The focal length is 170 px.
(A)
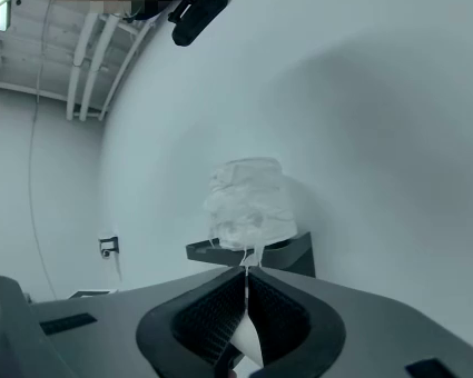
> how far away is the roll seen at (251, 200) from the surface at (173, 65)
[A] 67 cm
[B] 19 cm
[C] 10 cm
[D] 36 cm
[A] 67 cm
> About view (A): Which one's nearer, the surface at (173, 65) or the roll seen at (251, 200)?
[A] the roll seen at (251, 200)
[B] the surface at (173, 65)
[A] the roll seen at (251, 200)
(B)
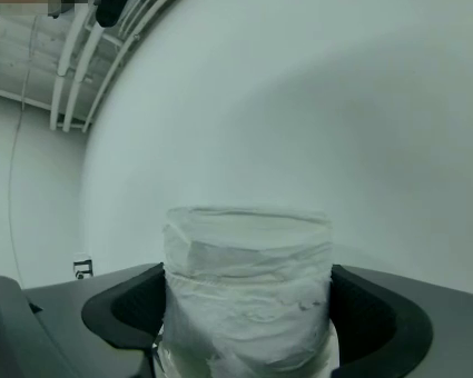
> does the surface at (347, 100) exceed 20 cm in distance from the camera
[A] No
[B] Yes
[A] No
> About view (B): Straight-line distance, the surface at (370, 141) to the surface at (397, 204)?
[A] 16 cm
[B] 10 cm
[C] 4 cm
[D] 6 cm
[D] 6 cm
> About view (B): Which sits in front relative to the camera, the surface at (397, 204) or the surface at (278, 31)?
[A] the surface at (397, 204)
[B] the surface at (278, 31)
[A] the surface at (397, 204)
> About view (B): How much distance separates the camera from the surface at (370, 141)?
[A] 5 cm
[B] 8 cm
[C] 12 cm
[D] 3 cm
[C] 12 cm
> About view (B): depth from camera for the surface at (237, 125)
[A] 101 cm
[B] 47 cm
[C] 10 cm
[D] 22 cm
[D] 22 cm
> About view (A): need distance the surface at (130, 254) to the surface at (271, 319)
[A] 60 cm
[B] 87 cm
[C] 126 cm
[B] 87 cm
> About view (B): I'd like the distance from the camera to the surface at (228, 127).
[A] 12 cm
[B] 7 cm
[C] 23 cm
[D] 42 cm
[C] 23 cm
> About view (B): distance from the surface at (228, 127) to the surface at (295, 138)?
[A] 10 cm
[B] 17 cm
[A] 10 cm
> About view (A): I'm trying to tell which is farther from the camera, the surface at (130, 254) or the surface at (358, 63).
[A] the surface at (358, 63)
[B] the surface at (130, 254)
[B] the surface at (130, 254)
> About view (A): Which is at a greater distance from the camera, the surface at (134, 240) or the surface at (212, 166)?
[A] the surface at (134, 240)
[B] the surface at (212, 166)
[A] the surface at (134, 240)
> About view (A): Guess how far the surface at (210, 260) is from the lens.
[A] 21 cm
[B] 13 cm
[A] 21 cm
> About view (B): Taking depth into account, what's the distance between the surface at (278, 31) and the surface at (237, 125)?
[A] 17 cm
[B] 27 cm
[A] 17 cm
